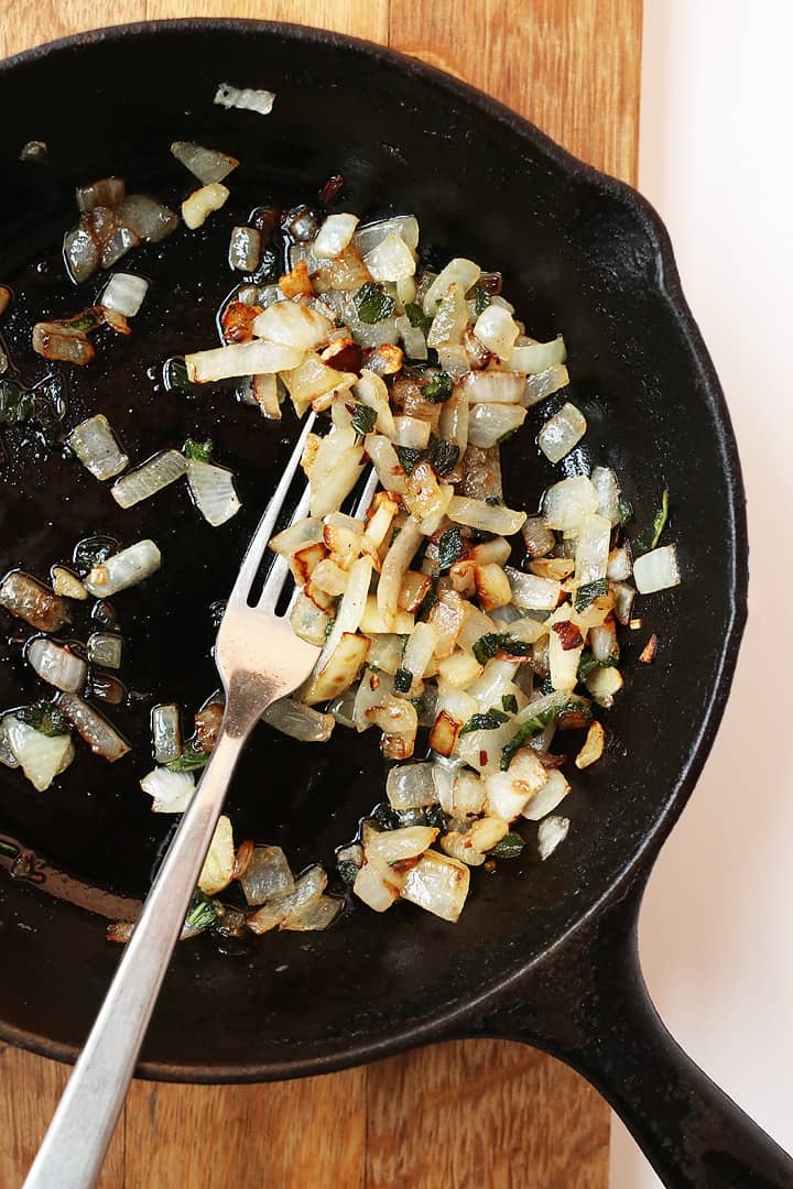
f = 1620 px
Ignore everything else; how wide is the fork tine @ (269, 520)? Measure in cm. -> about 0.3 cm
What's the minimum gripper opening that fits around the diced onion @ (240, 360)? Measure in cm. -> about 0.8 cm
What's your best estimate of how long the diced onion @ (240, 360) is? Measure in cm. -> about 2.9 cm
